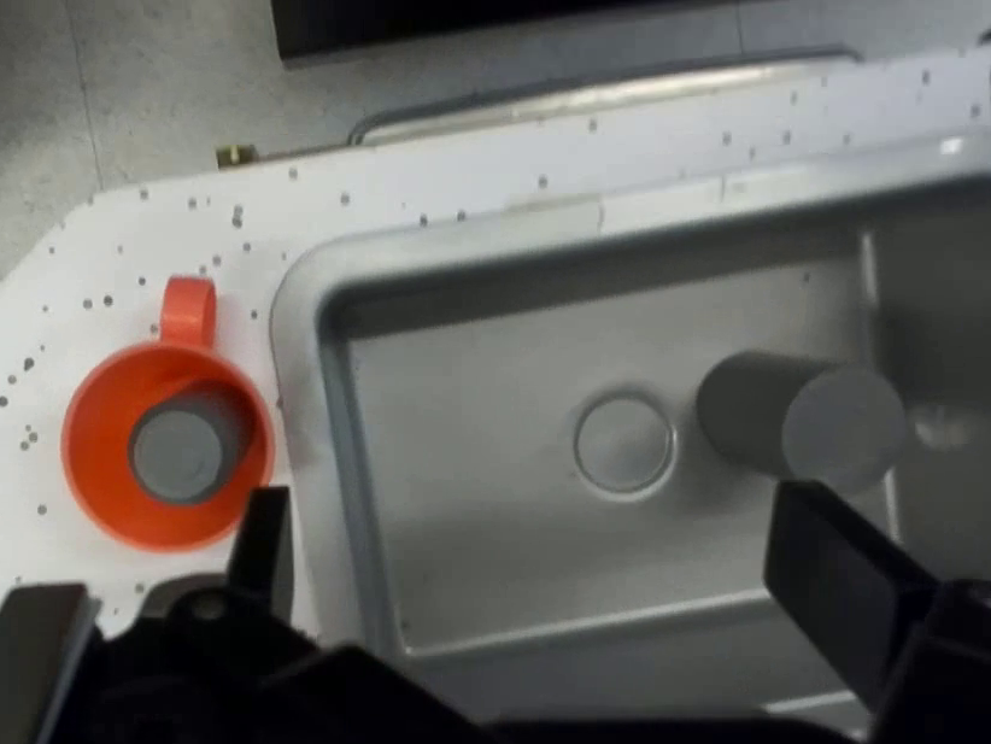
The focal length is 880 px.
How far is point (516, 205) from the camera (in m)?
0.278
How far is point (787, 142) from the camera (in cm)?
28.2
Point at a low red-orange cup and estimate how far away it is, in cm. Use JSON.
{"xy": [106, 493], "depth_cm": 24.5}
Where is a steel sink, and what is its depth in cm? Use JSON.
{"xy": [326, 270], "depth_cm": 27.3}
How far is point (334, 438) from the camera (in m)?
0.282
